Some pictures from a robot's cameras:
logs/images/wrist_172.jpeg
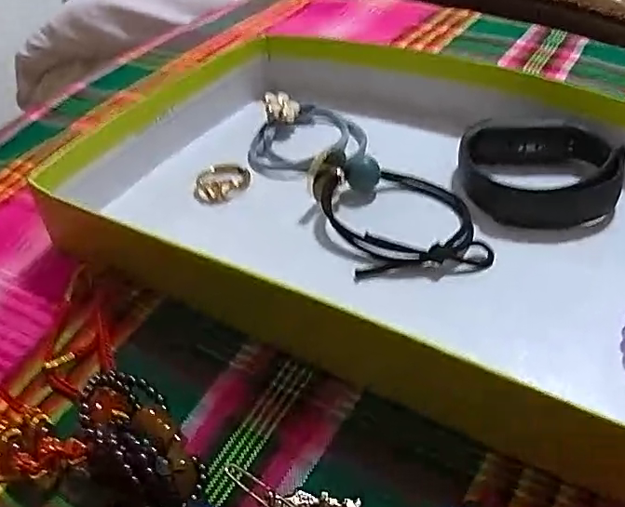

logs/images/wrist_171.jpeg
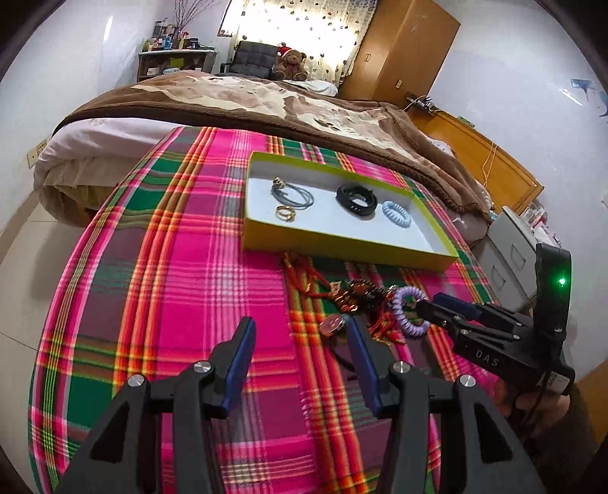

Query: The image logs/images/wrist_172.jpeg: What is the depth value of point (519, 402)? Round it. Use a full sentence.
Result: The estimated depth of point (519, 402) from the camera is 0.11 m.
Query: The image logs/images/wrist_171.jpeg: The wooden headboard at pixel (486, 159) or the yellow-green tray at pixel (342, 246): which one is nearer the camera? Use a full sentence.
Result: Checking the wooden headboard at pixel (486, 159) against the yellow-green tray at pixel (342, 246), the one with less depth is the yellow-green tray.
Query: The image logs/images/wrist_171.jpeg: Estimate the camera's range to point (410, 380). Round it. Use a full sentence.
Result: Point (410, 380) lies at roughly 0.07 m from the camera.
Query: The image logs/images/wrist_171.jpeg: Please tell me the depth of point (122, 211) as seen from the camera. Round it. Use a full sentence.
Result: The range from the camera to point (122, 211) is 0.18 m.
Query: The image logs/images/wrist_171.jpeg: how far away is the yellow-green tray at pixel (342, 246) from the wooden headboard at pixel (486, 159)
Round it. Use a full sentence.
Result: The distance of the wooden headboard at pixel (486, 159) from the yellow-green tray at pixel (342, 246) is about 1.58 m.
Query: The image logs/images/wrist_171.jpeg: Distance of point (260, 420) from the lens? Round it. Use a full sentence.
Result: From where the picture was taken, point (260, 420) is about 0.12 m away.
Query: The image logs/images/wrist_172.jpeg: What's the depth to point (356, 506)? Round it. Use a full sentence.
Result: Point (356, 506) is at a depth of 0.12 m.
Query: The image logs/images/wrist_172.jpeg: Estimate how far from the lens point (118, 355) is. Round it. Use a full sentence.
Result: Point (118, 355) has a depth from the camera of 0.17 m.
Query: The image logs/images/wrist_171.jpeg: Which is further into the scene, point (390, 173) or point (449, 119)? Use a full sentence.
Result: Measured from the camera, the farther of point (390, 173) and point (449, 119) is point (449, 119).
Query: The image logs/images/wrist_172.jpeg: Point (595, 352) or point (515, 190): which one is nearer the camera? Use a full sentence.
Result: Of point (595, 352) and point (515, 190), the lower depth value goes to point (595, 352).
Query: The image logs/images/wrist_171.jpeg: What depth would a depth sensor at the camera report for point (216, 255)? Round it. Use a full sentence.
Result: Relative to the camera, point (216, 255) sits at a depth of 0.19 m.
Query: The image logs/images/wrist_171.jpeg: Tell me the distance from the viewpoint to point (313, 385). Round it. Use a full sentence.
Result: Point (313, 385) sits 0.14 m from the camera.
